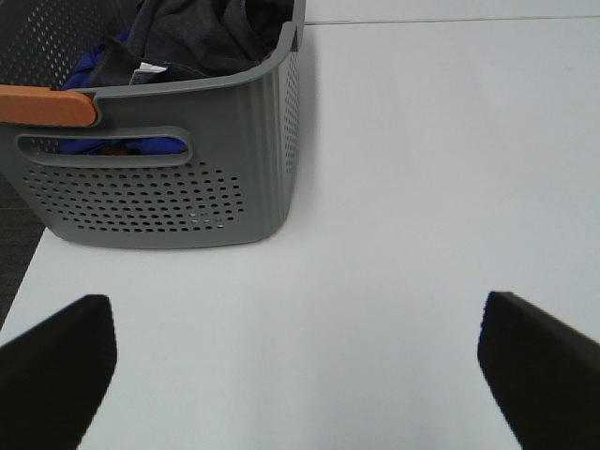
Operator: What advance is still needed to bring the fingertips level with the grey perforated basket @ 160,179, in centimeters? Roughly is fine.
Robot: around 24 cm
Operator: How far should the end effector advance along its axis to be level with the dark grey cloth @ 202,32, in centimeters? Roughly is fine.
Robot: around 43 cm
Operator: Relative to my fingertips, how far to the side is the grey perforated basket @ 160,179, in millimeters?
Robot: left by 101 mm
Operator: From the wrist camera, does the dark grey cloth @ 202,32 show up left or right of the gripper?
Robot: left
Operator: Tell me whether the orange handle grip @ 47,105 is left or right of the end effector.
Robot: left
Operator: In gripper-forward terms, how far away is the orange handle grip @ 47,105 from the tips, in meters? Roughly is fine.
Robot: around 0.19 m
